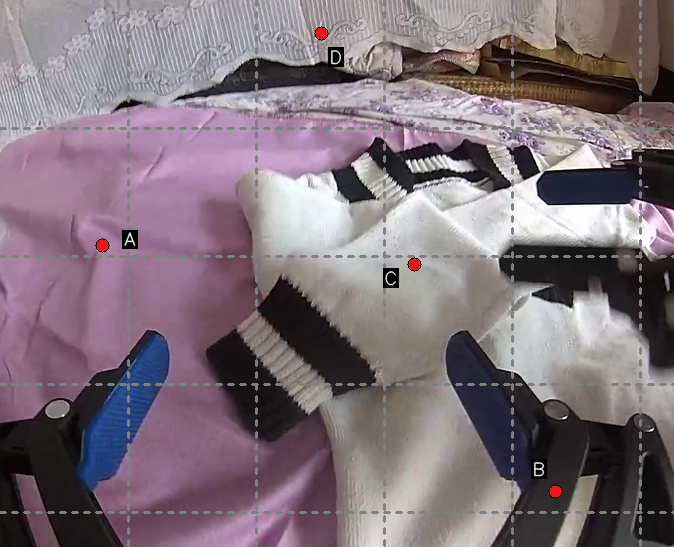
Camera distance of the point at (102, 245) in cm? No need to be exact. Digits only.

21

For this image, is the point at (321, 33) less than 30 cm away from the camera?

No

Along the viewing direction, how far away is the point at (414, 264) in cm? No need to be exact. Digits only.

21

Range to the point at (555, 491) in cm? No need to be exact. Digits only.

5

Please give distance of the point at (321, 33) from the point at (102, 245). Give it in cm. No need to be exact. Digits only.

48

